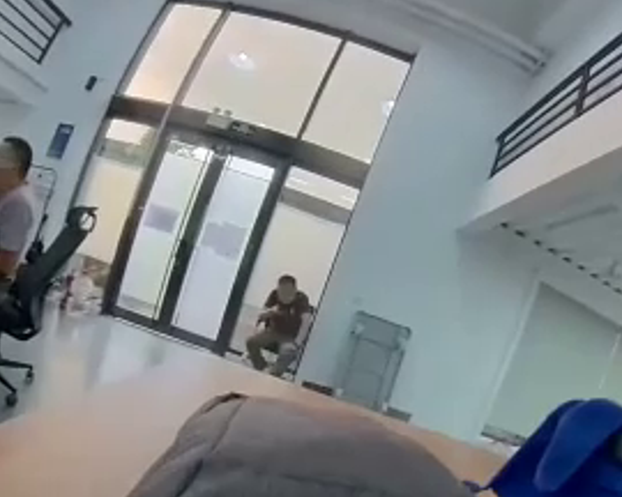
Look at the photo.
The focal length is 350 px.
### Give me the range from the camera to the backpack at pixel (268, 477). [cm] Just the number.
17.5

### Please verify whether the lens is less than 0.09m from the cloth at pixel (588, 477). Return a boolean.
false

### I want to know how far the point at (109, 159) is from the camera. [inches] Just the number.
183.8

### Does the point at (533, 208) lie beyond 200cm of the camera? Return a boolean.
true

